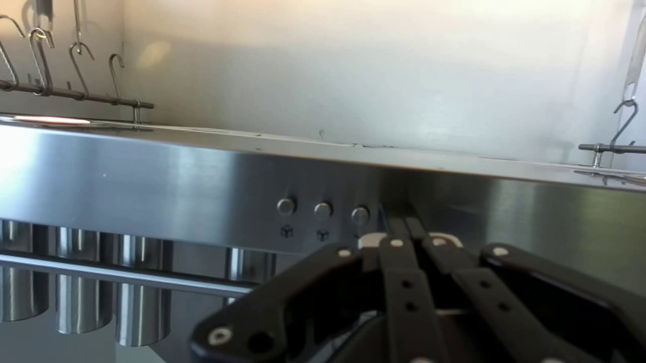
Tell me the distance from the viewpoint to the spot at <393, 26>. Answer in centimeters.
It's about 64.0cm away.

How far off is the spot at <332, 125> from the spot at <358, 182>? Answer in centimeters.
Around 49.5cm, point to point.

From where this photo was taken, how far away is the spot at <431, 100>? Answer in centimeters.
It's 64.2cm away.

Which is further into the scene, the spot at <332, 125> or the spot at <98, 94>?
Probably the spot at <332, 125>.

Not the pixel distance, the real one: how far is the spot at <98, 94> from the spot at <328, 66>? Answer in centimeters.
Straight line: 36.2cm.

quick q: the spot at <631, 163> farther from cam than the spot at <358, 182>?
Yes.

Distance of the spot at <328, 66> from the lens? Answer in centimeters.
The camera is 65.3cm from the spot at <328, 66>.

